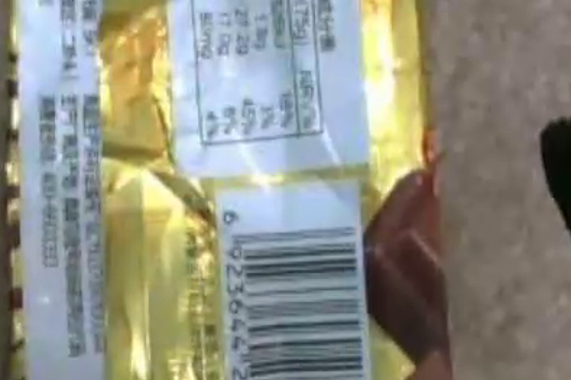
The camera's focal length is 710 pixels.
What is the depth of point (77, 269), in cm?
11.5
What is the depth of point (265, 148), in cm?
12.0
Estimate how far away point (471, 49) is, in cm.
15.4
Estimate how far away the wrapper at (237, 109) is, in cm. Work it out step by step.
True size ≈ 5.8 cm
Edges: (101, 116), (426, 100)
Size in pixels = √((426 - 101)² + (116 - 100)²) = 325 px
Distance from the camera = focal length · true size / size in pixels = 710 · 5.8 / 325 = 12.7 cm
